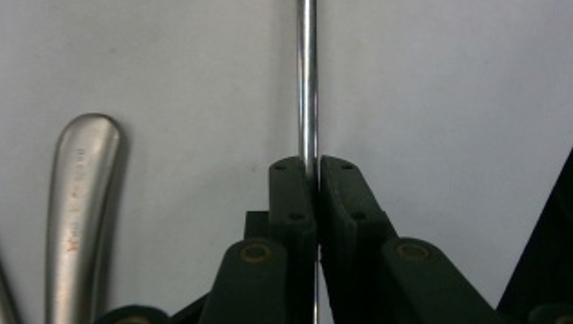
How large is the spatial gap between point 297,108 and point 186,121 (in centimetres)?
3.5

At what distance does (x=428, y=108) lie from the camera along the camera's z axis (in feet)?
0.416

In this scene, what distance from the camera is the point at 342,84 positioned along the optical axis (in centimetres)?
12.5

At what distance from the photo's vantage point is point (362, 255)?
7.5cm

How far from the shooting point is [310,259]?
7.6 cm

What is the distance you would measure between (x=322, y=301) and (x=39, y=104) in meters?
0.102

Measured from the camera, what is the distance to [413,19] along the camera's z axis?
0.127 metres

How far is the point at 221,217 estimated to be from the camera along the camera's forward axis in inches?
4.76

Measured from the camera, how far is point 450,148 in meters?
0.127

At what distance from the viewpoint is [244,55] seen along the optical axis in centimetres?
12.3

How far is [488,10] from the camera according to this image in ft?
0.424

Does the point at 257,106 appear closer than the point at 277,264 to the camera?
No

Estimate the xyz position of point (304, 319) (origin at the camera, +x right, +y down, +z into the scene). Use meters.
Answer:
(0.004, 0.032, 0.081)

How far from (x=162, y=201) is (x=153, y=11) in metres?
0.059

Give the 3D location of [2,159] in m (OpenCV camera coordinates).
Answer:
(-0.086, -0.001, 0.117)

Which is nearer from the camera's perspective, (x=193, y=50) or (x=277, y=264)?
(x=277, y=264)

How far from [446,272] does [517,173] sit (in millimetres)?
81

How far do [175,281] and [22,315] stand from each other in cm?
4.6

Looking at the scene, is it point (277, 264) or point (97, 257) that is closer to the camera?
point (277, 264)

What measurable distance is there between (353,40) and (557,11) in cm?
6.9

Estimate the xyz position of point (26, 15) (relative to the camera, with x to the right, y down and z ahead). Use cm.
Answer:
(-8.0, -4.5, 11.9)
